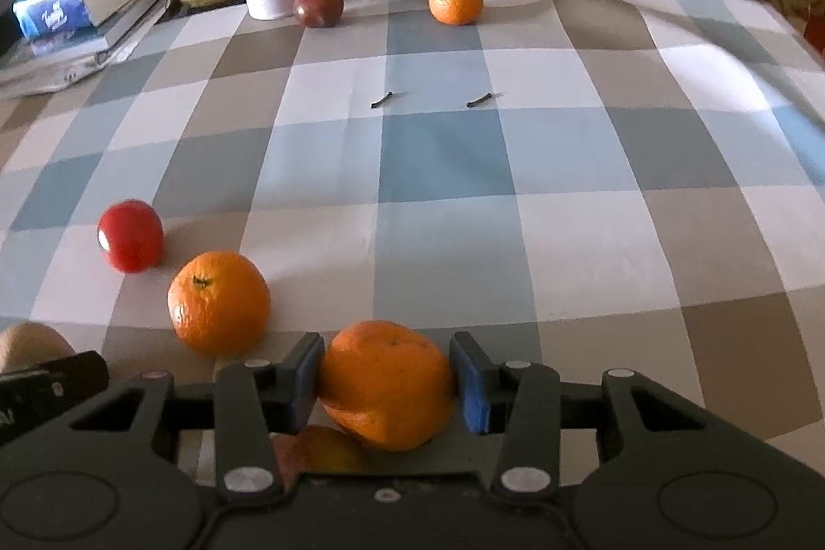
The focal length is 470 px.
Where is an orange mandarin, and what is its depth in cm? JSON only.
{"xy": [386, 384], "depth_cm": 11.5}
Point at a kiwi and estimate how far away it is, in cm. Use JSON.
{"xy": [23, 349], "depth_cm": 14.2}
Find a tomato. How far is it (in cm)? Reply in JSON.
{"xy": [129, 234], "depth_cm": 19.8}
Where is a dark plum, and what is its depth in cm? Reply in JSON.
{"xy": [318, 4], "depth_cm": 31.6}
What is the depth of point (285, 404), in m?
0.09
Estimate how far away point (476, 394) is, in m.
0.10
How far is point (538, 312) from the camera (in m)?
0.18
